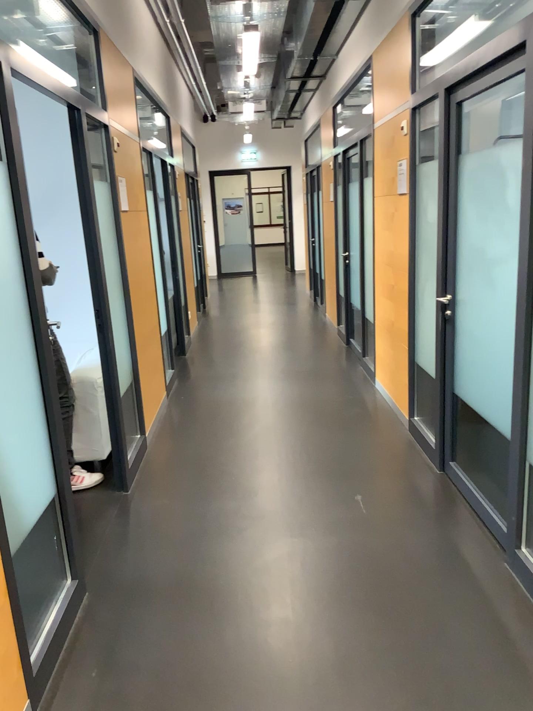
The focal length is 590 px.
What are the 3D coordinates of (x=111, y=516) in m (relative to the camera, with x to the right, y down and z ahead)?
(-0.82, 0.89, 3.12)

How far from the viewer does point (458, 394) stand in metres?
3.40

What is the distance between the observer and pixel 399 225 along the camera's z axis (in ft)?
13.1

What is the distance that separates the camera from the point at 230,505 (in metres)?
3.14

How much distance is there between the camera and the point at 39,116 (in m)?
3.92

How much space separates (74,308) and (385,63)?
2.84m

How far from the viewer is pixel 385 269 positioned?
443cm

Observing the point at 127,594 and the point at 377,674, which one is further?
the point at 127,594

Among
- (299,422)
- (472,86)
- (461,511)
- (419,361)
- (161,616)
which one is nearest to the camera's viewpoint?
(161,616)

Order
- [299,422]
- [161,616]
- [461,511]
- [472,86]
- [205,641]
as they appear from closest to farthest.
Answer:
[205,641], [161,616], [472,86], [461,511], [299,422]

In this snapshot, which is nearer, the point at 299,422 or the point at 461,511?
the point at 461,511

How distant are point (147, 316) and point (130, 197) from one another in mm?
904

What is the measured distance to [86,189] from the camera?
3.95 m

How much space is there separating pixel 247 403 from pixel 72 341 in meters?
1.46

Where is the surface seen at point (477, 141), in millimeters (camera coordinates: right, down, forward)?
(1005, -976, 2797)

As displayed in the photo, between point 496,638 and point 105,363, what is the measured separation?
2260mm

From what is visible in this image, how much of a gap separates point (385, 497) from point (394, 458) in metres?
0.53

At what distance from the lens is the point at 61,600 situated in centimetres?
235

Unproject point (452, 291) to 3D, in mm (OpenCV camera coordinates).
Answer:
(1007, -301, 3176)

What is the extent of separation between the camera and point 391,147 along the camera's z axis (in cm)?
413

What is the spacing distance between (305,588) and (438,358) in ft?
4.87

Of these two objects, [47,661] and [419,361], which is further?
[419,361]

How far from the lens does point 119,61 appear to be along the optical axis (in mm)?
3611
